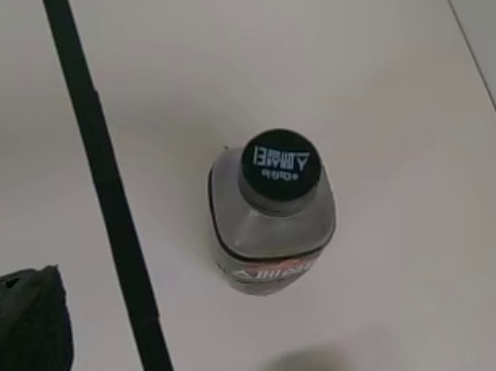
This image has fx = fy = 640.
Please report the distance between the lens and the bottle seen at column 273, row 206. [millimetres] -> around 306 millimetres
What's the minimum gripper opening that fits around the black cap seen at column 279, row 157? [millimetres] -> around 38 millimetres
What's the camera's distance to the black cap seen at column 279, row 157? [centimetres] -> around 30.5 centimetres
